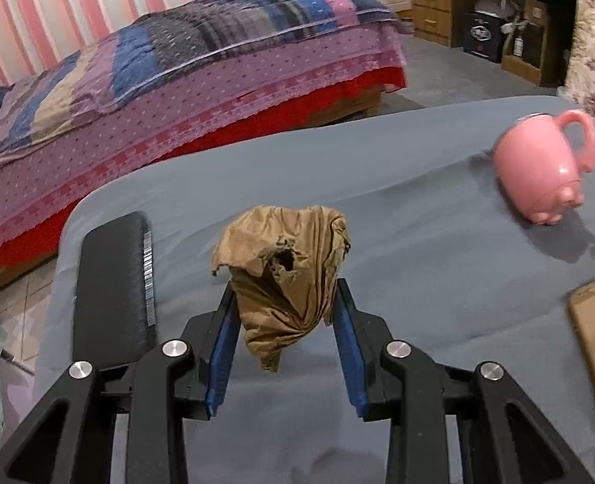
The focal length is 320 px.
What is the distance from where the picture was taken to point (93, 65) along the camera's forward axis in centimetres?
94.6

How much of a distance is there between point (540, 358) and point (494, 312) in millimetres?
50

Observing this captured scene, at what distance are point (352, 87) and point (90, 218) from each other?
1.05 meters

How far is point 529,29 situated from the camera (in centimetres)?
116.7

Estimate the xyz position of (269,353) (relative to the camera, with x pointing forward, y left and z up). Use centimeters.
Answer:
(10.1, 0.9, -3.7)

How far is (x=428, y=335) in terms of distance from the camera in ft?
0.62

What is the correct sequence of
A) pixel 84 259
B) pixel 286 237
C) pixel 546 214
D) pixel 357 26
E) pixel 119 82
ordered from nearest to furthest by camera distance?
pixel 286 237, pixel 546 214, pixel 84 259, pixel 119 82, pixel 357 26

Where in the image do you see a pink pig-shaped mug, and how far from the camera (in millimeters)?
(541,166), 186 millimeters

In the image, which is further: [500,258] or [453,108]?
[453,108]

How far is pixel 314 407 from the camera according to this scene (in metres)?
0.17

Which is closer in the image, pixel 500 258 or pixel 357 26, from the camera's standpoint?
pixel 500 258

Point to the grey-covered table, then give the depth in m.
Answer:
[413,213], 0.245 m

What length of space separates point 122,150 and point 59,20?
7.183ft

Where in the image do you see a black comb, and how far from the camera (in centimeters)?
(115, 290), 23.0 centimeters

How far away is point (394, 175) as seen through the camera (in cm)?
27.3

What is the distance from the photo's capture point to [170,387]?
0.206ft

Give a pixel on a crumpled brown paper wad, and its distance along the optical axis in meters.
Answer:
(285, 275), 0.092 meters

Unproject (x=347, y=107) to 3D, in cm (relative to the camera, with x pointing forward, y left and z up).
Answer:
(114.6, -19.8, 51.7)

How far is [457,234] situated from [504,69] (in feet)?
6.62

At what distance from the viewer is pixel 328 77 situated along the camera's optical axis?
3.311 feet

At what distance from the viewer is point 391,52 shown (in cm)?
99.9
